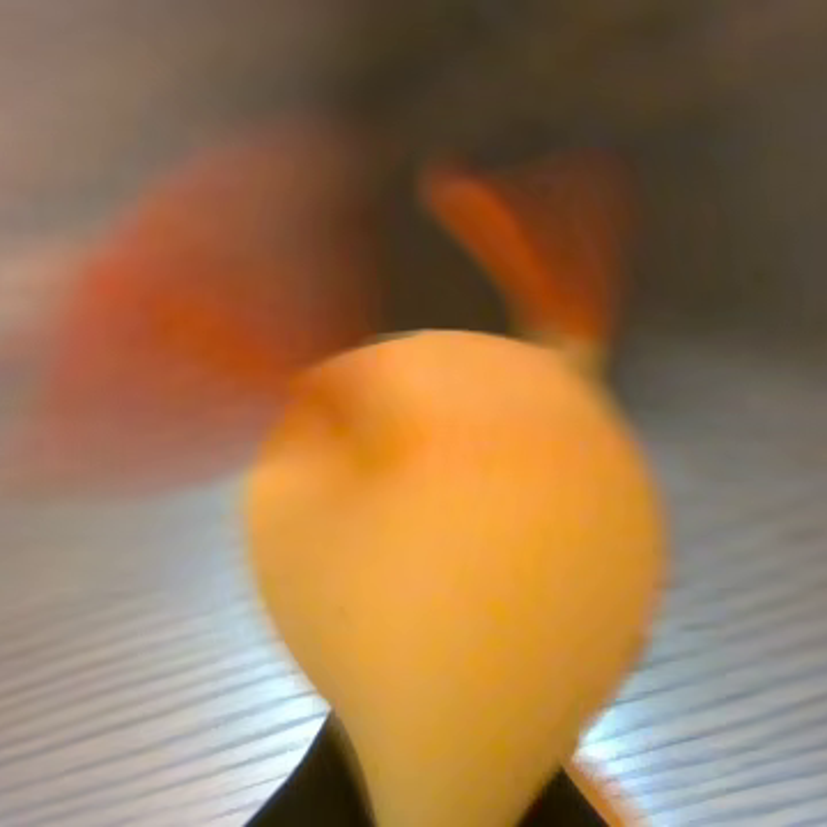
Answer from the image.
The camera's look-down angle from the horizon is 75 degrees.
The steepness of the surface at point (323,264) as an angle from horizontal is 0 degrees.
